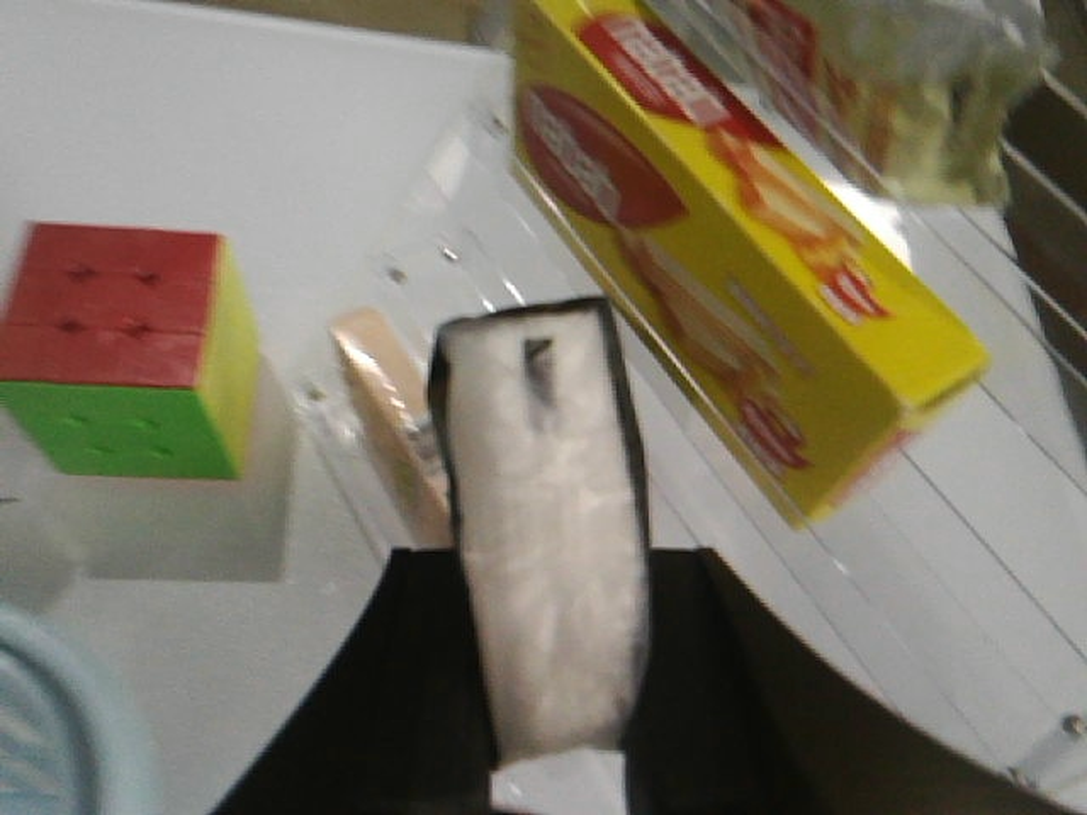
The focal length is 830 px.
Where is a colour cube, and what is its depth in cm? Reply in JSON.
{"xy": [129, 355], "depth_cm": 36.0}
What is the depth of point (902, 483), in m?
0.489
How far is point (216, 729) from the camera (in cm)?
37.4
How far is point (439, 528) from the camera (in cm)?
36.2
